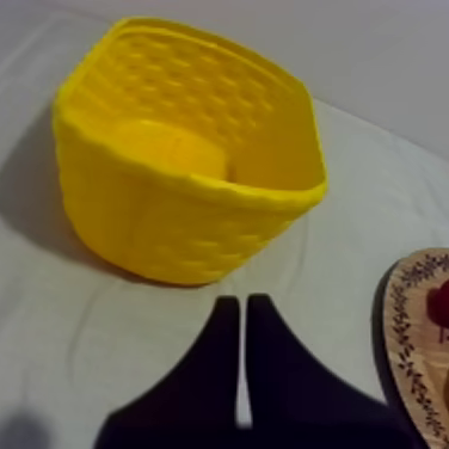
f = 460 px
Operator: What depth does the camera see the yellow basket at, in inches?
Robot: 18.9 inches
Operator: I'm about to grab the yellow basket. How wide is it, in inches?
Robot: 7.2 inches
